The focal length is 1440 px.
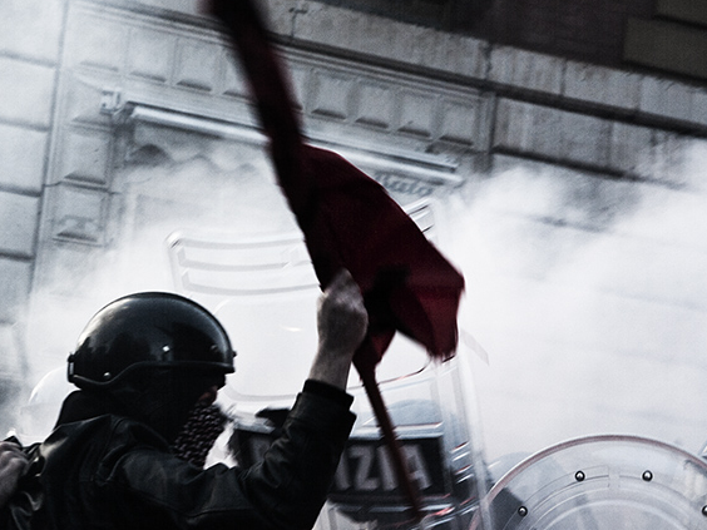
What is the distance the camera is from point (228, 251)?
272cm

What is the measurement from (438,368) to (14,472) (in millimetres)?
873

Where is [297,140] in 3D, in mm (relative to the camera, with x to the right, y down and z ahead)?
(-67, -149, 1730)

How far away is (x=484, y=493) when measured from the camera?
2.46 metres

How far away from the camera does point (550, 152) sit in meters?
6.33

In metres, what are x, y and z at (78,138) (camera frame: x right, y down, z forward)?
(-1.09, -0.50, 5.79)

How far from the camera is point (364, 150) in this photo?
237 inches

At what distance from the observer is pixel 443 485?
2449 mm

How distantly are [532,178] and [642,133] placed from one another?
592 millimetres

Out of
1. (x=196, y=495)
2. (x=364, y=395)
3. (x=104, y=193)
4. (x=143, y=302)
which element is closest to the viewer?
(x=196, y=495)

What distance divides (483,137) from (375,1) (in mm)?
774

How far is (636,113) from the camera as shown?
21.3 feet

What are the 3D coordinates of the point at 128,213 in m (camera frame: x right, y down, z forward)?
(-0.89, -0.21, 5.78)

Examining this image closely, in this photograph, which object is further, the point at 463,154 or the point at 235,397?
the point at 463,154

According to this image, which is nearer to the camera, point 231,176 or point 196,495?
point 196,495

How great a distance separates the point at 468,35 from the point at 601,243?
110cm

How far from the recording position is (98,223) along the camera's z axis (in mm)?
5766

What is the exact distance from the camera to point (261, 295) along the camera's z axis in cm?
272

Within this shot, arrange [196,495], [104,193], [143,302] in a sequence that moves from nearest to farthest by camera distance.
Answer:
[196,495] → [143,302] → [104,193]

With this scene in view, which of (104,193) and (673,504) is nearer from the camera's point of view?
(673,504)

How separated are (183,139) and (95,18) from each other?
0.59 meters

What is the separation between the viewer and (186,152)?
5854 mm

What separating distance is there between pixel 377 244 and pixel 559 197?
450cm
